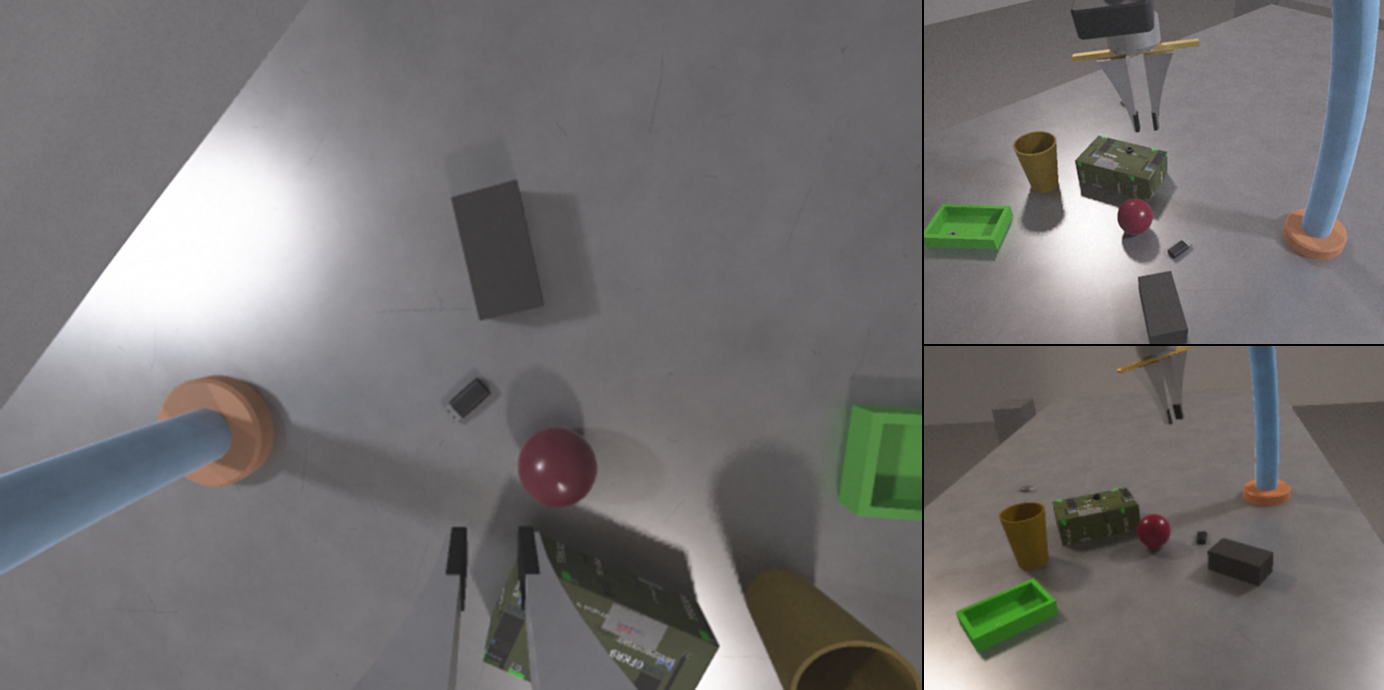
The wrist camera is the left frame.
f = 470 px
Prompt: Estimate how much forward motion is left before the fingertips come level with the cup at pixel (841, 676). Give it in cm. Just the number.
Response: 11

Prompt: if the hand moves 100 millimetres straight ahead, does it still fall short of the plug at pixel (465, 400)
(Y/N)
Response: Y

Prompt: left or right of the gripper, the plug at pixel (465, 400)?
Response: left

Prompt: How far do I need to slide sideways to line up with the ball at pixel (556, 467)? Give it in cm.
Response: 4 to the right

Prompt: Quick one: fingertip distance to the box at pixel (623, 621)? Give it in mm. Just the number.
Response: 229

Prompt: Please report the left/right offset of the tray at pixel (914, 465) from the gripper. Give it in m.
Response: 0.30 to the right

